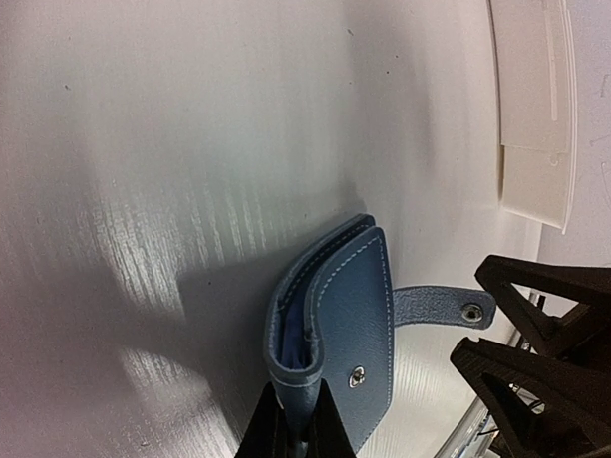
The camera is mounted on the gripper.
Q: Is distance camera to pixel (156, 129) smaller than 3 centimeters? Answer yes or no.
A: no
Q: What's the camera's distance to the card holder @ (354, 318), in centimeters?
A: approx. 10.9 centimeters
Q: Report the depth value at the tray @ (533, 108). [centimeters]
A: approx. 20.9 centimeters
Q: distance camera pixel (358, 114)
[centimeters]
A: approx. 11.1 centimeters
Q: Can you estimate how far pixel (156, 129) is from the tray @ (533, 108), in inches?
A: approx. 10.3 inches
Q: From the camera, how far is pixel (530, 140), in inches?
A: approx. 8.6 inches
